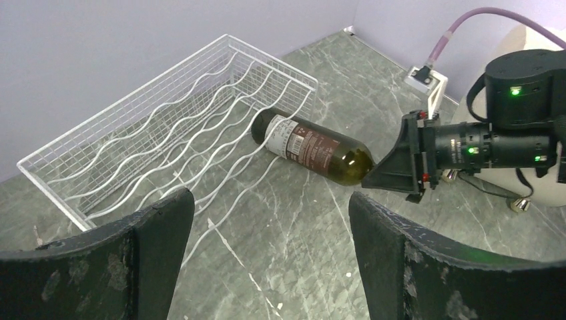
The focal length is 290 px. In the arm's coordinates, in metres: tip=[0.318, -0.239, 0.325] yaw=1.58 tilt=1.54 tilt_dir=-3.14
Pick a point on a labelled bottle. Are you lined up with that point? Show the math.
Labelled bottle: at (331, 153)
Spot straight below the gripper: (264, 311)
Offset right in the picture ≈ 0.089 m
Offset up in the picture ≈ 0.191 m
Picture right, in the arm's axes = (cos(yaw), sin(yaw)) = (cos(1.58), sin(1.58)) = (-0.009, 1.000)
Picture up, in the arm's axes = (-sin(yaw), cos(yaw)) = (-1.000, -0.009)
Move = offset right × picture right + offset up × picture up = 0.089 × (-0.009, 1.000) + 0.191 × (-1.000, -0.009) = (-0.192, 0.087) m
New position = tip + move = (0.318, -0.239) + (-0.192, 0.087) = (0.126, -0.152) m
Length of the move = √((-0.192)² + 0.087²) = 0.211 m
Lined up (within 0.02 m)? 0.211 ≥ 0.02, so no
